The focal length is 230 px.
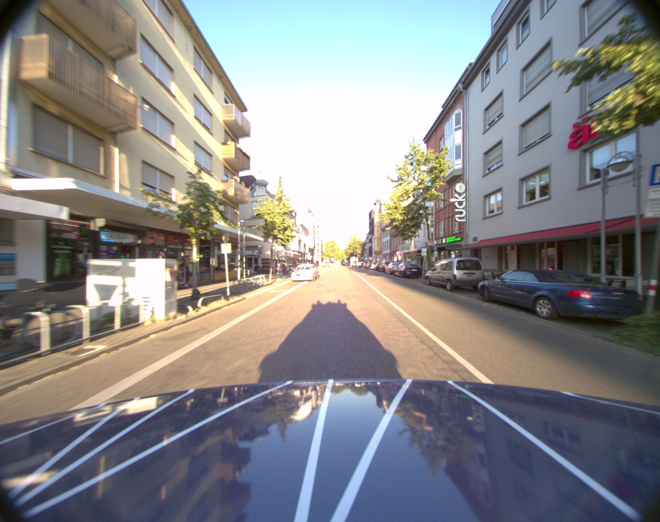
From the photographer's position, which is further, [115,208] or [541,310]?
[115,208]

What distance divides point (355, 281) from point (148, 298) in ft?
47.3

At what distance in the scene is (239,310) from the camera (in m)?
8.44

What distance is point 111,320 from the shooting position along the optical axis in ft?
19.6

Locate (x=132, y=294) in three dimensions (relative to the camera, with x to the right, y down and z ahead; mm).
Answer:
(-5147, 793, 6002)

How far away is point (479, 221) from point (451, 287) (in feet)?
27.4

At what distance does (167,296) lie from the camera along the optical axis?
624 cm

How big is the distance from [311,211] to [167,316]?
6932cm

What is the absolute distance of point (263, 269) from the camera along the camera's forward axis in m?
28.2

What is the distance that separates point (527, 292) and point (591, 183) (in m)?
7.24

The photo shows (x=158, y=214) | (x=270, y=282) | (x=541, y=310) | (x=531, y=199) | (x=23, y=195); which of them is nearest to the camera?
(x=541, y=310)

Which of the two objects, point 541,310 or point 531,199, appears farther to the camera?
point 531,199

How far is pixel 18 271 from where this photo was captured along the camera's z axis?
694 cm

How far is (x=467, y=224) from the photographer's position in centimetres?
1891

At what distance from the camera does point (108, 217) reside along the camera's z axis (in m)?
9.61

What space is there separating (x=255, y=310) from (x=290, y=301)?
1.92 meters

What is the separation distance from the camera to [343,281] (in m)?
18.3

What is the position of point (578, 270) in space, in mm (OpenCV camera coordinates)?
(10622, 303, 9942)

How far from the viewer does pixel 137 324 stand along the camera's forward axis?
555cm

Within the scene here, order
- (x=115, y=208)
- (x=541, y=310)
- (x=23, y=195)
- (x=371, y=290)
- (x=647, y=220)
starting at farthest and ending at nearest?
1. (x=371, y=290)
2. (x=115, y=208)
3. (x=23, y=195)
4. (x=541, y=310)
5. (x=647, y=220)

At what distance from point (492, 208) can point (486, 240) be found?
2294 mm

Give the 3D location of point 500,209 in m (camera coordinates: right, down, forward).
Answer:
(11.94, -3.80, 16.31)

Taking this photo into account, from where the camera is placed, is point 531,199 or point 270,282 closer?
point 531,199
